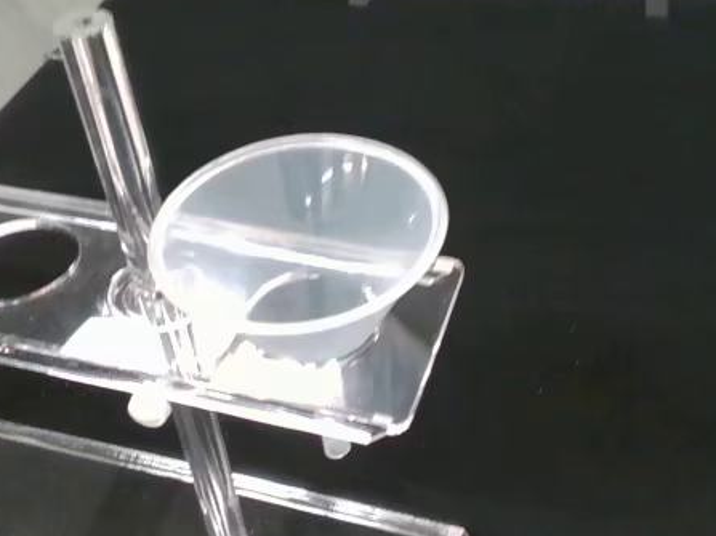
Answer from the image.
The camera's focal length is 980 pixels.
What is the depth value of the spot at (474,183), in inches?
Approx. 26.3 inches.

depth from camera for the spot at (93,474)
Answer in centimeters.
Approx. 50.3 centimeters.

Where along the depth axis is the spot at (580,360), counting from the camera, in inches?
Approx. 21.4 inches.

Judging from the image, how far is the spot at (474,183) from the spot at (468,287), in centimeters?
Approx. 10.5 centimeters.

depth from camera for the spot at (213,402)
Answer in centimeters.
Approx. 30.3 centimeters.

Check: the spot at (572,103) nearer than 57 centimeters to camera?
No.

